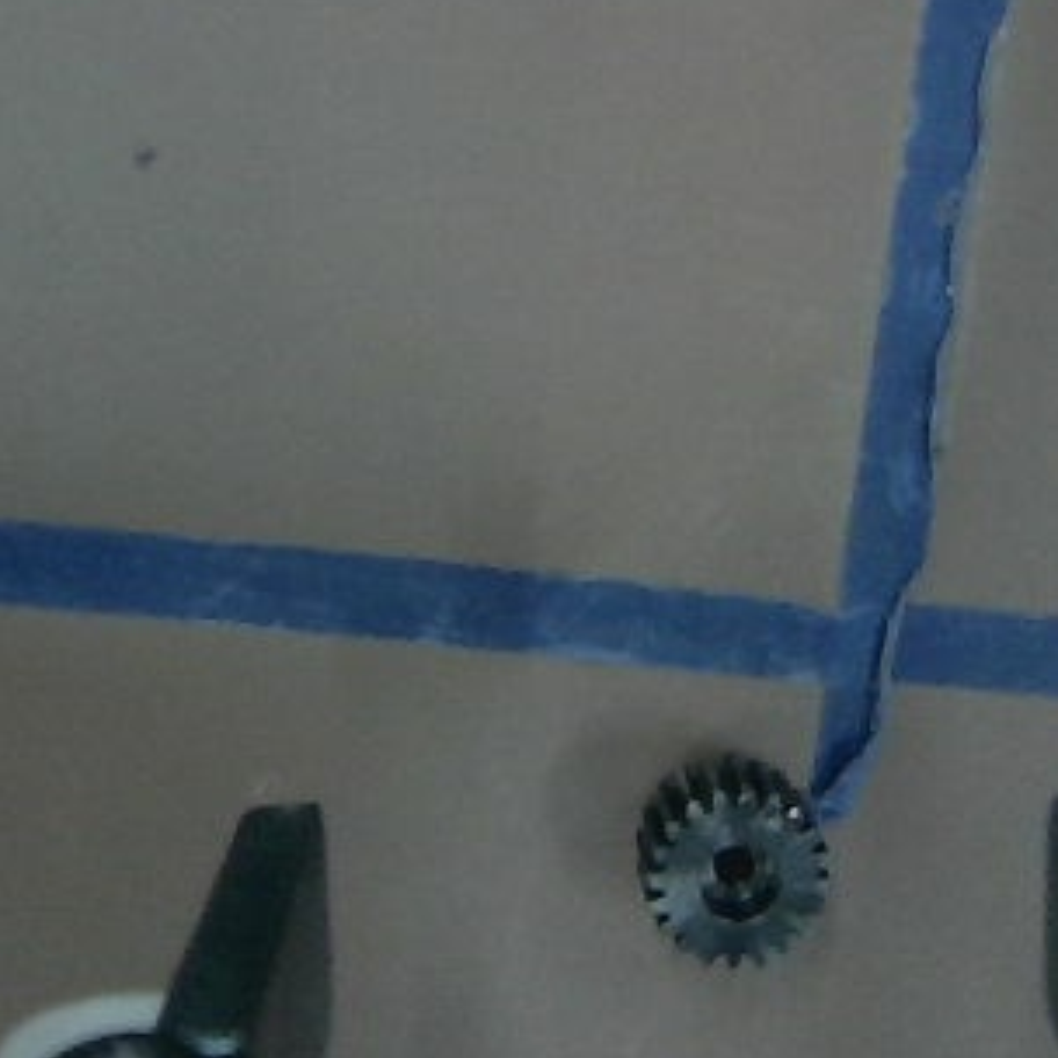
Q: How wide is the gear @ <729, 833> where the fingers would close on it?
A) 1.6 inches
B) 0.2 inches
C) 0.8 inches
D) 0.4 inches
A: C
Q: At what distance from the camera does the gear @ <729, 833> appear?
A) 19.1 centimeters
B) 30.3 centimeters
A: A
